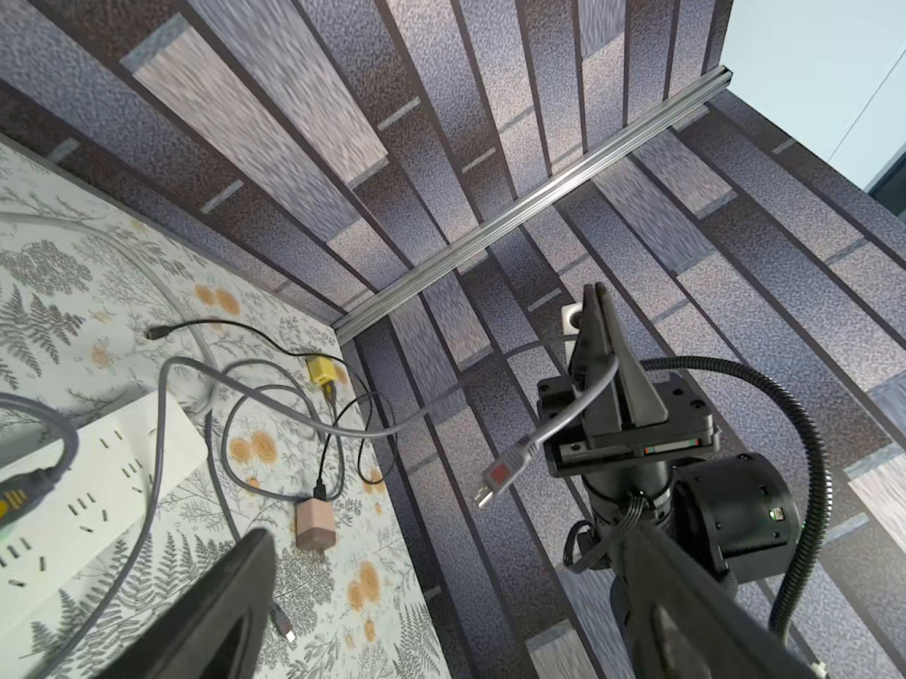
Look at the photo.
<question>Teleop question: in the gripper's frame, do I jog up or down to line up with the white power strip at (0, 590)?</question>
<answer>down</answer>
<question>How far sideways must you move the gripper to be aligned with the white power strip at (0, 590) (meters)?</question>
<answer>left by 0.231 m</answer>
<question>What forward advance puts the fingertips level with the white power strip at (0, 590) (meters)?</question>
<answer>0.067 m</answer>
